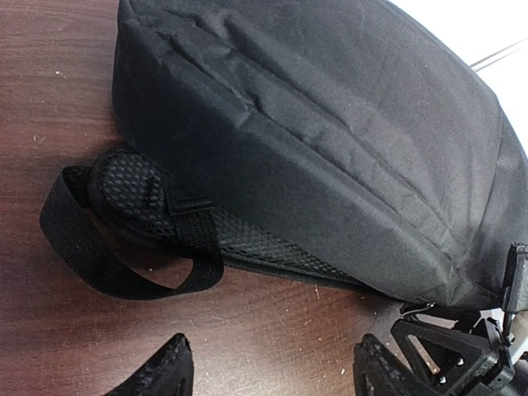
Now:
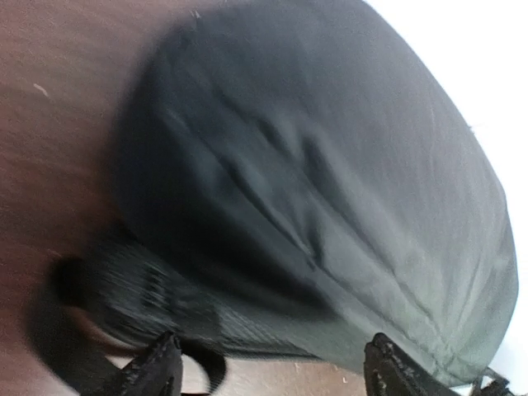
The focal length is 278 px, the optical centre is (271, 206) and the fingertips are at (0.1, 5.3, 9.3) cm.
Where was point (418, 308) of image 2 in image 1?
[399, 177]
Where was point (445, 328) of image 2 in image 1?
[452, 220]
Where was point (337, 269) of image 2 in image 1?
[282, 117]
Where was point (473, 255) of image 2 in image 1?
[459, 137]
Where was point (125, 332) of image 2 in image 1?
[131, 231]
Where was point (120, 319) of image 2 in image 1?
[125, 219]
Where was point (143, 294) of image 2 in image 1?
[145, 198]
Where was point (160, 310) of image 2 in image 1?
[159, 213]
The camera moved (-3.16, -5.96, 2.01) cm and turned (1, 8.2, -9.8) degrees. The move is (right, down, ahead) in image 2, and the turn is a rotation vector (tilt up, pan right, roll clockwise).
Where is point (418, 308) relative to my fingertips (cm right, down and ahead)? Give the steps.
Same point in image 1: (399, 177)
Lens distortion: too large to triangulate
Depth by eye ≈ 13.6 cm
Right of the camera ≈ 8.4 cm
Down from the camera ≈ 5.8 cm
Offset = (right, down, depth) - fingertips = (8.4, 5.8, 13.6) - (0.1, 5.3, 9.3) = (8.3, 0.5, 4.3) cm
If I closed now, would that point be between the fingertips? no
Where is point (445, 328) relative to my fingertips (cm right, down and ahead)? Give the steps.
Same point in image 1: (452, 220)
Lens distortion: too large to triangulate
Depth by eye ≈ 16.4 cm
Right of the camera ≈ 12.9 cm
Down from the camera ≈ 9.0 cm
Offset = (right, down, depth) - fingertips = (12.9, 9.0, 16.4) - (0.1, 5.3, 9.3) = (12.8, 3.7, 7.1) cm
If I closed now, would that point be between the fingertips? no
